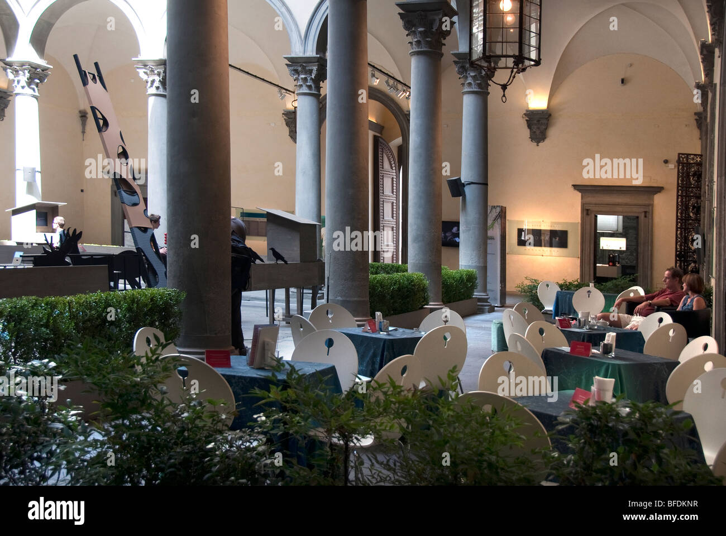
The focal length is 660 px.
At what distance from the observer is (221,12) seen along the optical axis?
17.5ft

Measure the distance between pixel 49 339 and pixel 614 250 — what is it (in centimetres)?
1705

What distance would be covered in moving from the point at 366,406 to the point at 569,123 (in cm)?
1767

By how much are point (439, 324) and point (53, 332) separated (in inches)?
128

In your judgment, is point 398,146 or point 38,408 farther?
point 398,146

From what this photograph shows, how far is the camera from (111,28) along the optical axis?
57.3ft

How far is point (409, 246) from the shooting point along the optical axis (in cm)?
1067

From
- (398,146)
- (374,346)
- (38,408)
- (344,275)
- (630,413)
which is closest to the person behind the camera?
(630,413)

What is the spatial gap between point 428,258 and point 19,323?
279 inches

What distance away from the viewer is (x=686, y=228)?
630 inches

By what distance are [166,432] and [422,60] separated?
29.9 ft

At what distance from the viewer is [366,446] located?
2982mm

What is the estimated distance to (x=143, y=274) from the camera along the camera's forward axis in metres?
11.0

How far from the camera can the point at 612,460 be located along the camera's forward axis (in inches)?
67.9

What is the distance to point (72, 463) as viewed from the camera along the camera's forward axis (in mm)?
1890

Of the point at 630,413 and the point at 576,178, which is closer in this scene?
the point at 630,413

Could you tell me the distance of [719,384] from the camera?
339 cm

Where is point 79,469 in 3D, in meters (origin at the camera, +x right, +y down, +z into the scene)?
(-0.80, 0.57, 1.88)

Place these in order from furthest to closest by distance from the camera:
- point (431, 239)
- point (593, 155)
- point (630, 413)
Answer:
point (593, 155) > point (431, 239) > point (630, 413)

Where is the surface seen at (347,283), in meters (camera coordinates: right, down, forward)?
(-0.18, 0.18, 7.57)

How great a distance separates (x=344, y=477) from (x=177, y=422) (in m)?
0.54

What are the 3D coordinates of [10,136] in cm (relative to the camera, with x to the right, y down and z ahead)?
(-934, -348, 1758)

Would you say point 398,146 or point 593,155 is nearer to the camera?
point 593,155
